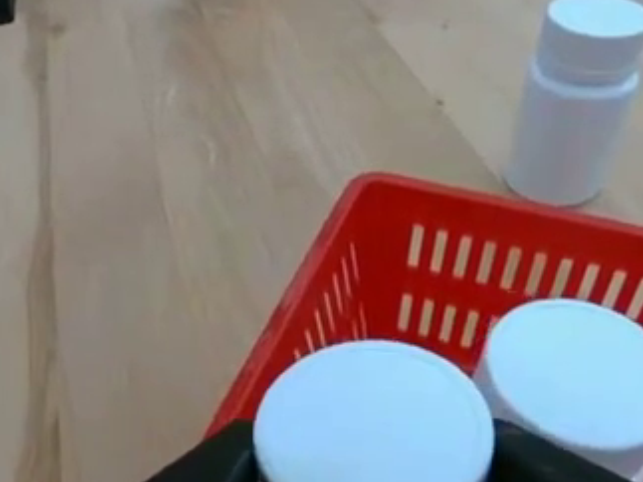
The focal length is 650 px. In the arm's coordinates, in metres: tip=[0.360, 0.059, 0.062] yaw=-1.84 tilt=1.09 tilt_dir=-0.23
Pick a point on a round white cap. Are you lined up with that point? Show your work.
Round white cap: at (373, 439)
Where the gripper would land if lowered vertically: (366, 445)
Error right in the image ~ 0.000 m
Error up in the image ~ -0.008 m
Image right, in the arm's axes = (cos(yaw), sin(yaw)) = (cos(-1.84), sin(-1.84)) = (-0.266, -0.964)
Image up, in the arm's axes = (-sin(yaw), cos(yaw)) = (0.964, -0.266)
Move = error right * image right + error up * image up = 0.000 * (-0.266, -0.964) + (-0.008) * (0.964, -0.266) = (-0.008, 0.002) m
Target = tip + move = (0.360, 0.059) + (-0.008, 0.002) = (0.352, 0.061) m
Length of the move = sqrt((-0.008)**2 + 0.002**2) = 0.008 m
Lined up (within 0.02 m)? 0.008 < 0.02, so yes
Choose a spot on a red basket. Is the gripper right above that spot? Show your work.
Red basket: at (409, 273)
Where the gripper would land if lowered vertically: (366, 445)
Error right in the image ~ 0.019 m
Error up in the image ~ 0.089 m
Image right, in the arm's axes = (cos(yaw), sin(yaw)) = (cos(-1.84), sin(-1.84)) = (-0.266, -0.964)
Image up, in the arm's axes = (-sin(yaw), cos(yaw)) = (0.964, -0.266)
Move = error right * image right + error up * image up = 0.019 * (-0.266, -0.964) + 0.089 * (0.964, -0.266) = (0.081, -0.042) m
Target = tip + move = (0.360, 0.059) + (0.081, -0.042) = (0.441, 0.017) m
Length of the move = sqrt(0.081**2 + (-0.042)**2) = 0.091 m
Lined up (within 0.02 m)? 0.091 >= 0.02, so no
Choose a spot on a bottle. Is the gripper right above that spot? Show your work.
Bottle: at (582, 74)
Where the gripper would land if lowered vertically: (366, 445)
Error right in the image ~ 0.085 m
Error up in the image ~ 0.158 m
Image right, in the arm's axes = (cos(yaw), sin(yaw)) = (cos(-1.84), sin(-1.84)) = (-0.266, -0.964)
Image up, in the arm's axes = (-sin(yaw), cos(yaw)) = (0.964, -0.266)
Move = error right * image right + error up * image up = 0.085 * (-0.266, -0.964) + 0.158 * (0.964, -0.266) = (0.130, -0.124) m
Target = tip + move = (0.360, 0.059) + (0.130, -0.124) = (0.490, -0.065) m
Length of the move = sqrt(0.130**2 + (-0.124)**2) = 0.180 m
Lined up (within 0.02 m)? 0.180 >= 0.02, so no
